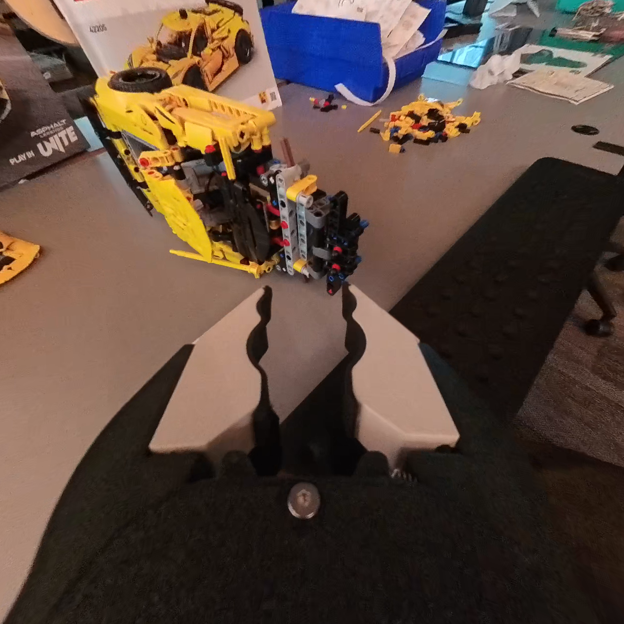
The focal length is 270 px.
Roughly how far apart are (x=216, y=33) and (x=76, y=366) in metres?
0.490

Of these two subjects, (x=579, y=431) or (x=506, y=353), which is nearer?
(x=506, y=353)

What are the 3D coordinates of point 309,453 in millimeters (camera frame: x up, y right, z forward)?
(-77, -1, 148)

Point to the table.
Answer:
(76,339)

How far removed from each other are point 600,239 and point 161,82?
0.391 meters

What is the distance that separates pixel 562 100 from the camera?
1.537ft

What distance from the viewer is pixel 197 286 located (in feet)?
0.815

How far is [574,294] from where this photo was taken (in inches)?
8.10

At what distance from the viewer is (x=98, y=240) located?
0.292m

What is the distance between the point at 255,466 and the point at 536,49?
101.1 cm

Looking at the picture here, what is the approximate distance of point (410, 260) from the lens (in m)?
0.258

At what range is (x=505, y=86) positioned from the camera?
516 millimetres

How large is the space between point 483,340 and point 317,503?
177 millimetres

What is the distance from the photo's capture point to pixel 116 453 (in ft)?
0.198

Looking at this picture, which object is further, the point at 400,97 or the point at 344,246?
the point at 400,97

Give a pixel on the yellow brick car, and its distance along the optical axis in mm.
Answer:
(211, 186), 193 mm

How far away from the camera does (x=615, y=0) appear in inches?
31.31

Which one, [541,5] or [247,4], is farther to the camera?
[541,5]

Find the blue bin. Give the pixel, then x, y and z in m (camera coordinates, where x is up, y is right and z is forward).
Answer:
[322, 51], at (0.472, 0.020, 0.486)

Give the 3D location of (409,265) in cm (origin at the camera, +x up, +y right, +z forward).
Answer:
(4.5, 9.3, 25.4)
